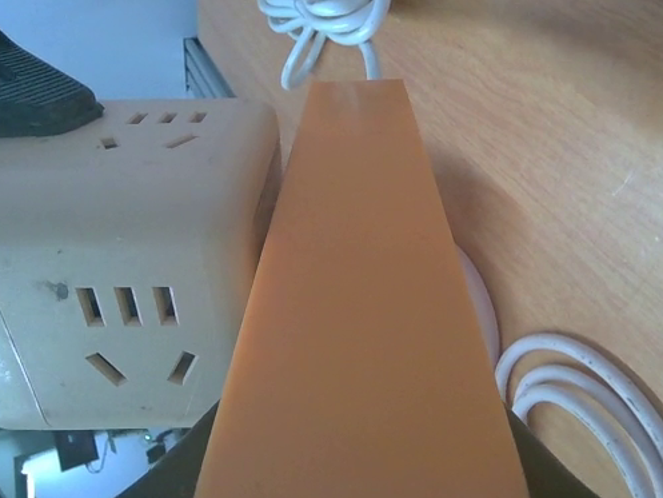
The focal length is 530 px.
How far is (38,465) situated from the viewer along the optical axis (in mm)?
3223

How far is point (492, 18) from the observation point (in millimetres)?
221

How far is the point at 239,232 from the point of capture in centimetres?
9.5

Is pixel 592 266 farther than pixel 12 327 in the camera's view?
Yes

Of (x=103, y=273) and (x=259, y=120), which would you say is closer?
(x=103, y=273)

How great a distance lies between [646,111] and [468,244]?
12.1 centimetres

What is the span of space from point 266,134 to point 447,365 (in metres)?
0.071

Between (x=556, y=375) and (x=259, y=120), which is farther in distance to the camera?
(x=556, y=375)

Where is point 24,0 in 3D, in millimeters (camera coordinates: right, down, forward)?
(-378, -306, 642)

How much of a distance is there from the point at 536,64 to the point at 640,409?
14.0 centimetres

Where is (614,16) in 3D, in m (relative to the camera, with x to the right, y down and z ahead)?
(0.098, -0.080, 0.171)

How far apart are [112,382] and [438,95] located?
0.217m

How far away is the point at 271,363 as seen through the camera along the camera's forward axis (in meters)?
0.072

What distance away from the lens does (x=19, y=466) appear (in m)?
3.207

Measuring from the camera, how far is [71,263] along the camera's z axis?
0.309 ft

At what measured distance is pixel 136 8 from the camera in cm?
70.1

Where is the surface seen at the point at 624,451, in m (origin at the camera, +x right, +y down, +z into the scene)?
(0.110, 0.076, 0.195)

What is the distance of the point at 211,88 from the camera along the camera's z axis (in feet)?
2.194

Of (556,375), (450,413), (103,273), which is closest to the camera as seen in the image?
(450,413)

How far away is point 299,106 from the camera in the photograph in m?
0.443

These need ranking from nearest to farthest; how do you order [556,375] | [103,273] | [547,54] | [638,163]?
[103,273]
[638,163]
[547,54]
[556,375]

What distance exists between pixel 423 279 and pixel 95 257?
0.057 meters
